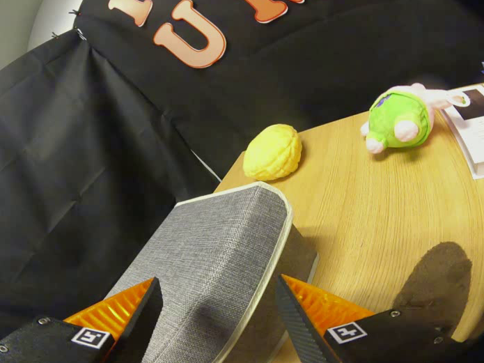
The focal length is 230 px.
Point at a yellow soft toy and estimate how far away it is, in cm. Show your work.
Location: (271, 160)
Endpoints: (245, 152), (301, 152)
Apparent size = 301 - 245 = 56 px
True size ≈ 14.0 cm
Depth = focal length * true size / apparent size = 230 * 14.0 / 56 = 57.5 cm
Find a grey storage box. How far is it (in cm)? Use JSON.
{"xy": [225, 244], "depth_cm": 21.8}
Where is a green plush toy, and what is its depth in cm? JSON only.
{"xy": [397, 127], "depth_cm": 26.1}
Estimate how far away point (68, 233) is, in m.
0.806
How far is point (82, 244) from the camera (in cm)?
82.1
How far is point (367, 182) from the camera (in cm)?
35.5
